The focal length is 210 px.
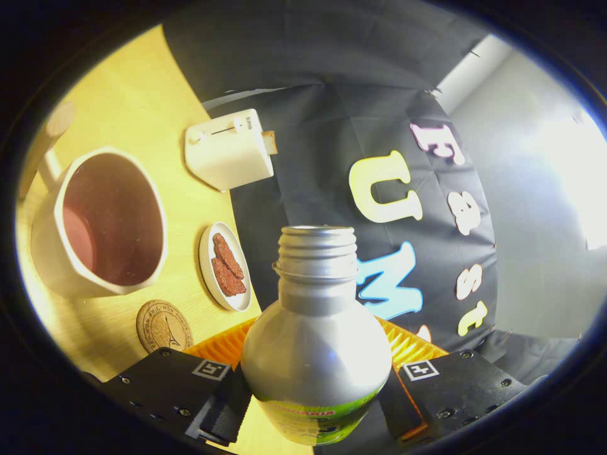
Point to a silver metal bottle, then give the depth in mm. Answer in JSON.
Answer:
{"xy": [315, 341], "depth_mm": 65}

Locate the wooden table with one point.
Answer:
[129, 107]

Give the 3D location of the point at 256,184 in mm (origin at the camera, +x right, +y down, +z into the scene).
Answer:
(-164, -170, 693)

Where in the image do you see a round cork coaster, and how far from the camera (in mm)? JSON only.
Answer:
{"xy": [164, 325], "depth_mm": 141}

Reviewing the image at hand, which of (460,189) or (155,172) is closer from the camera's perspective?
(155,172)

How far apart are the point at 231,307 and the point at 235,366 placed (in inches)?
9.15

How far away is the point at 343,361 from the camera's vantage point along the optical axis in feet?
0.195

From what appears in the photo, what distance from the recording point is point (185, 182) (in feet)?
1.117

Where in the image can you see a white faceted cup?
[97,221]

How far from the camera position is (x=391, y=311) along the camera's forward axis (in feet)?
2.252

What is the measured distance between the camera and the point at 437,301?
0.716 meters

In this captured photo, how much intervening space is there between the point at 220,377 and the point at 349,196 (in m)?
0.726

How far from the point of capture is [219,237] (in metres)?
0.370

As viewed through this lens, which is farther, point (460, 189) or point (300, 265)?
point (460, 189)

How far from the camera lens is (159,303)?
155mm

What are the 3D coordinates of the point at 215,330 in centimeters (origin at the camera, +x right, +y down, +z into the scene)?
(-12.6, 16.1, 23.5)

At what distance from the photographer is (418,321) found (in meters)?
0.693

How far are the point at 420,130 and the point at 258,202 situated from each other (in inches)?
35.26

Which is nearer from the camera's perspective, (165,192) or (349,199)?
(165,192)

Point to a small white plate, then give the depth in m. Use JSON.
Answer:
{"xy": [226, 266], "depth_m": 0.338}

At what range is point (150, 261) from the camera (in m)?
0.085

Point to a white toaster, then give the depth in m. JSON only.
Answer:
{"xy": [230, 151], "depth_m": 0.340}

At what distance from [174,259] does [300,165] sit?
1.972ft
